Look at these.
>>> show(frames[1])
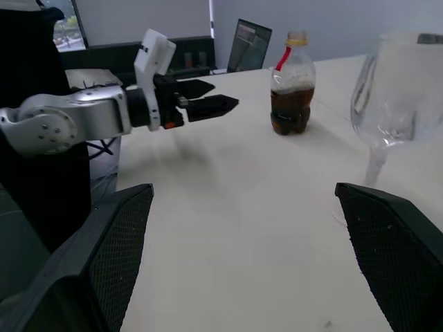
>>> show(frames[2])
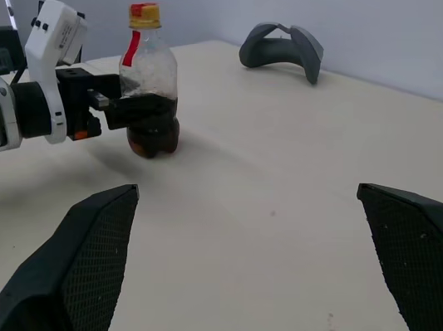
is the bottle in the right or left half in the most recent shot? left
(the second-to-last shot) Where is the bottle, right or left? right
